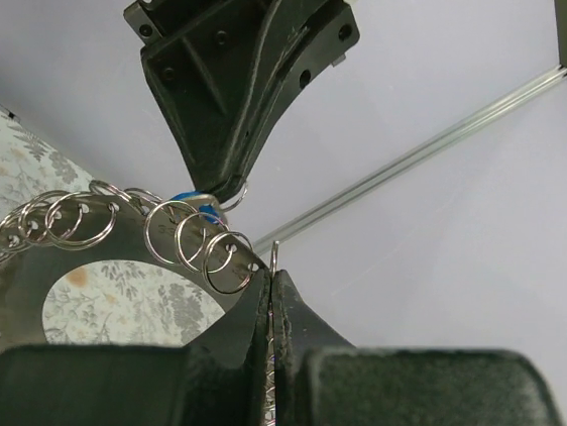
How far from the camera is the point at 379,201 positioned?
0.996 m

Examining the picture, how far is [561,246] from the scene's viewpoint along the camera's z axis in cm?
73.4

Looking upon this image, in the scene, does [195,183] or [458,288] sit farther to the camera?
[458,288]

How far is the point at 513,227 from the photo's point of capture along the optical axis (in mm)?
797

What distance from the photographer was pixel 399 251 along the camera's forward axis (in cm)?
89.5

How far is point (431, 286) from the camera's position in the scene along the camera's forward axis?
0.816m

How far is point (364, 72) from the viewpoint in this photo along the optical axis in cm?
82.3

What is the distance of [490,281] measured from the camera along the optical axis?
2.506 feet

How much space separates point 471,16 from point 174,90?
813 mm

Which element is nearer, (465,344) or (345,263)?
(465,344)

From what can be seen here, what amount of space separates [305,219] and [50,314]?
673 millimetres

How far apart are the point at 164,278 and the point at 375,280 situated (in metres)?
0.458

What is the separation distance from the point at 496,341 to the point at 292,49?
71.2 centimetres

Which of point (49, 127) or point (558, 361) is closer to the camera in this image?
point (558, 361)

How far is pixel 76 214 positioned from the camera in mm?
146

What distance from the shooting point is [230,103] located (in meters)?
0.167

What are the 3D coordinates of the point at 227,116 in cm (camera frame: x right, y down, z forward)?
(-2.3, -4.0, 16.4)

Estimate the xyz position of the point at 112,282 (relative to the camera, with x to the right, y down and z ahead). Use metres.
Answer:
(-0.285, 0.115, 0.646)

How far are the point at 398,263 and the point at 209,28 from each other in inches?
30.77

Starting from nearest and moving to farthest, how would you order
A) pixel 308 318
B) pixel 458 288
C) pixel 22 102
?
pixel 308 318 < pixel 22 102 < pixel 458 288

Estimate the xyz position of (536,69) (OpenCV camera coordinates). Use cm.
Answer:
(57.6, -32.7, 91.8)

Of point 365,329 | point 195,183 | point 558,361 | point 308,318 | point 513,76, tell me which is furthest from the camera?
point 513,76

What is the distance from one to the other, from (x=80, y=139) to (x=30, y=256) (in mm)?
714
